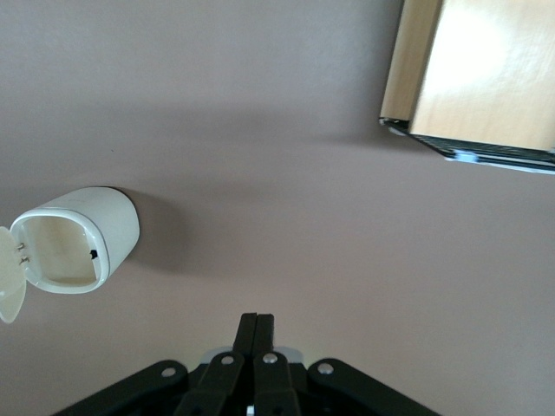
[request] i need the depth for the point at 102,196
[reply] Around 52.6 centimetres.
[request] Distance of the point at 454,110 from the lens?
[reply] Around 34.2 centimetres.
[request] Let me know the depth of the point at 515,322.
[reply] Around 63.5 centimetres.
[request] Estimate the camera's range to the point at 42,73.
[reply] Around 51.1 centimetres.
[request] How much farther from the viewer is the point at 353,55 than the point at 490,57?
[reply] Around 16.0 centimetres.
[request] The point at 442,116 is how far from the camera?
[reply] Around 34.5 centimetres.
